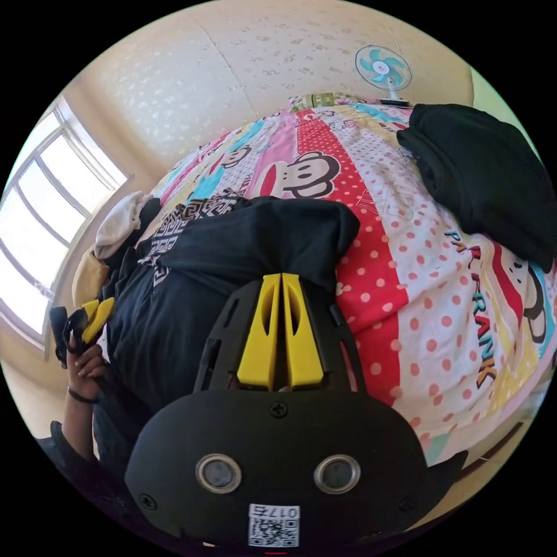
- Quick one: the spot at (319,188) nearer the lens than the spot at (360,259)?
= no
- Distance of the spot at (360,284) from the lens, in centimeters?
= 14.7
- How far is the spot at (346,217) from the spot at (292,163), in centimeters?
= 32.3
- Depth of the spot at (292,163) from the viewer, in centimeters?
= 35.8
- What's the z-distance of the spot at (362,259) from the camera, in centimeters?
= 16.0
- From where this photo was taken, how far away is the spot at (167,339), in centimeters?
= 19.5
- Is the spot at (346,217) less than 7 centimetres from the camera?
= no
